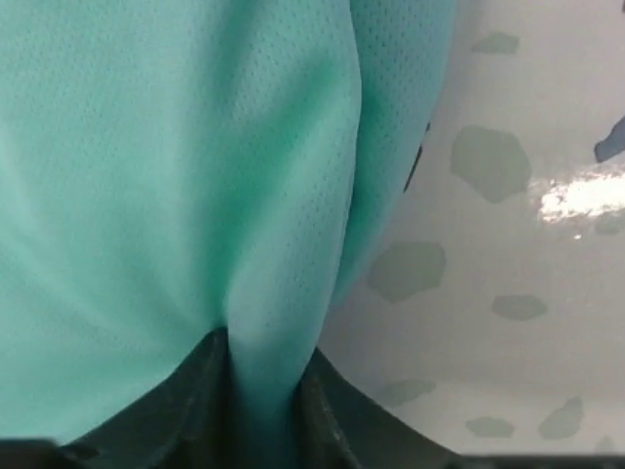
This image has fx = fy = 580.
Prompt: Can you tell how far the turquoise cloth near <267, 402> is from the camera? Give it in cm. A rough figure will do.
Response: I'd say 12 centimetres.

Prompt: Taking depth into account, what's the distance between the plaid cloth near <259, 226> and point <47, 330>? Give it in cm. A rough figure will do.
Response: The camera can't see the plaid cloth from here.

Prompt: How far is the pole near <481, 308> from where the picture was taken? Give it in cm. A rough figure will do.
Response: I can't tell, because I don't see any pole.

